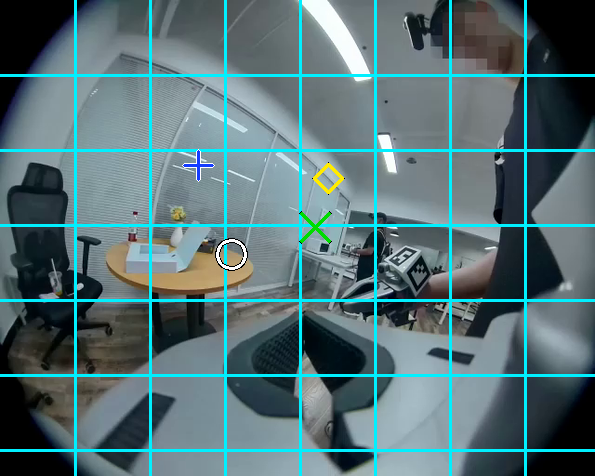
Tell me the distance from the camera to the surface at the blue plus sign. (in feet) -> Roughly 3.8 feet.
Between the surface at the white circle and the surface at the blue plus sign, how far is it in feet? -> Around 3.2 feet.
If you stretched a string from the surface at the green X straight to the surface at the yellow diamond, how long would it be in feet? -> Straight line: 3.7 feet.
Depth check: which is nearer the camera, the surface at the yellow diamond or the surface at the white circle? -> That would be the surface at the white circle.
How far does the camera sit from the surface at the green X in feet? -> Roughly 9.7 feet.
